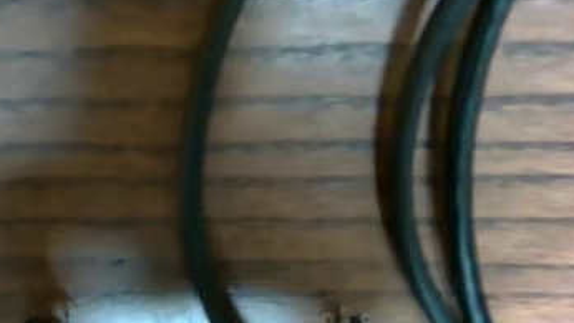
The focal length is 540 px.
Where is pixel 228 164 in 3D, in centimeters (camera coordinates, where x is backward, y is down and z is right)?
(-8.9, 0.1, -1.0)

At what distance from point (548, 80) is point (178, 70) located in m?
0.061

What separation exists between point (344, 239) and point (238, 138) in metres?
0.026

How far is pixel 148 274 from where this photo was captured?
3.62 inches

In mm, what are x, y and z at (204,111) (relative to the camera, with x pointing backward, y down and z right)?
(-85, -8, -13)

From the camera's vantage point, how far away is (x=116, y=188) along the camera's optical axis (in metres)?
0.086

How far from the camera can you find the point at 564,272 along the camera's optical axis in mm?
108

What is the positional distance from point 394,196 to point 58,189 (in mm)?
56

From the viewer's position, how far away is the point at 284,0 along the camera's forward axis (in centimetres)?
8.4

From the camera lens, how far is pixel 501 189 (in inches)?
3.94

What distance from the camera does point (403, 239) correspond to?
98 mm

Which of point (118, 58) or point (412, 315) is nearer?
point (118, 58)

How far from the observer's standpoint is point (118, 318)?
93 millimetres

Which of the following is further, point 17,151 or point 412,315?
point 412,315

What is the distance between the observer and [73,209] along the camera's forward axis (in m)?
0.086

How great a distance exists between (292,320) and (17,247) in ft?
0.166

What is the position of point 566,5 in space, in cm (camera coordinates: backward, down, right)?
(-9.3, -2.5, 4.3)

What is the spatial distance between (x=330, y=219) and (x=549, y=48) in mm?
45

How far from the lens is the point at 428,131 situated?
3.72 inches
